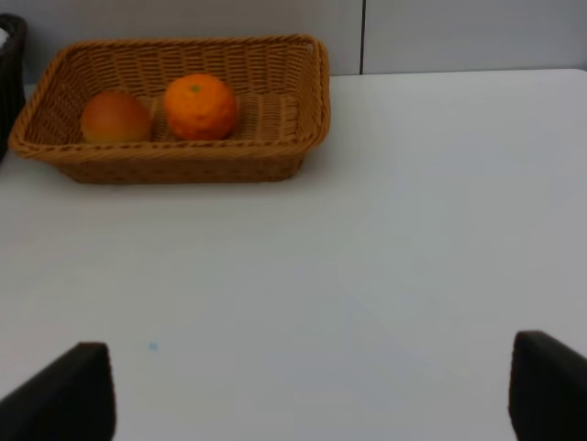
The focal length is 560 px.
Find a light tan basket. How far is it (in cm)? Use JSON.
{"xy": [276, 102], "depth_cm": 65.0}
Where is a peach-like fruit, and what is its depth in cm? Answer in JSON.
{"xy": [115, 118], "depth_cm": 55.1}
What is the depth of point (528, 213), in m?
0.52
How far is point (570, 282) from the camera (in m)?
0.46
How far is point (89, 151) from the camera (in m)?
0.51
